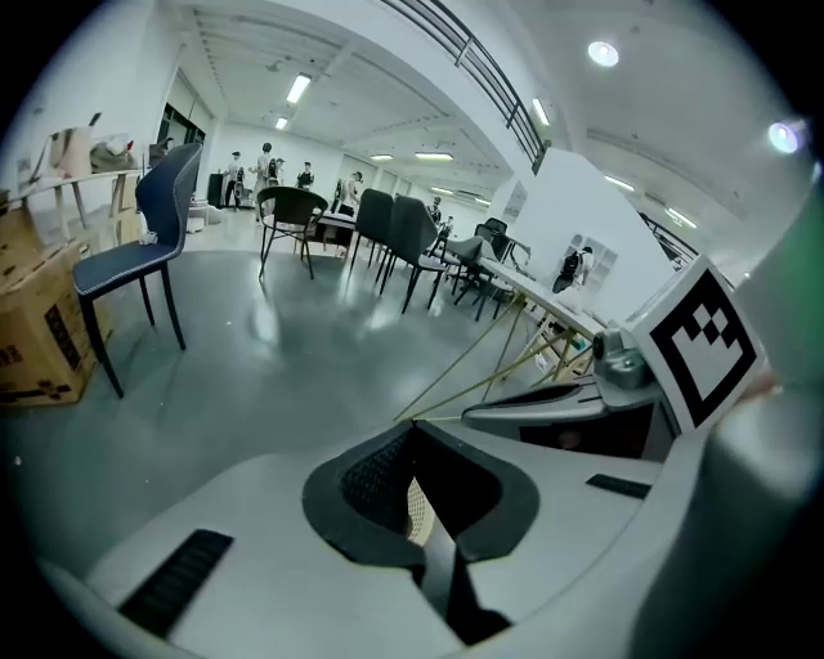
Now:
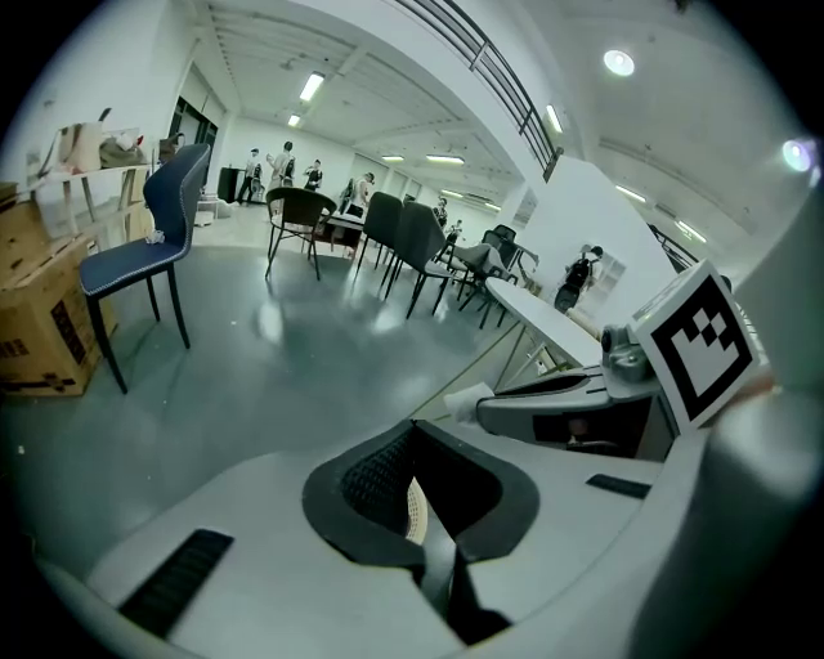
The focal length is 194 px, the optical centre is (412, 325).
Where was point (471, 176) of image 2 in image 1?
[460, 173]
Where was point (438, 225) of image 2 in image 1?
[430, 219]
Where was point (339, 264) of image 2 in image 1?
[332, 263]
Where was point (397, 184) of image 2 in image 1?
[386, 183]
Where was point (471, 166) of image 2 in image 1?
[460, 162]
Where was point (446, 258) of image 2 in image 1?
[438, 253]
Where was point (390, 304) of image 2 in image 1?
[386, 300]
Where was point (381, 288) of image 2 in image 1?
[376, 285]
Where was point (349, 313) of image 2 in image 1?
[345, 310]
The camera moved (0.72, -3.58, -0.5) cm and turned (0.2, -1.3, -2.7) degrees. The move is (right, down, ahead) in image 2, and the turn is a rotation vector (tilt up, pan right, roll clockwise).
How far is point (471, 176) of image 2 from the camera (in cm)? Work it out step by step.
In image 1: (460, 173)
Lens distortion: too large to triangulate
Depth ≈ 449.3 cm
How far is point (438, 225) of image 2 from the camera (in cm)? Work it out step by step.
In image 1: (430, 219)
Lens distortion: small
With the camera's turn undone = (430, 219) rotated by (-0.2, 1.3, 2.7) degrees = (439, 221)
Disparity in y = 221 - 225 = -4 px, too small to triangulate
Depth ≈ 120.2 cm
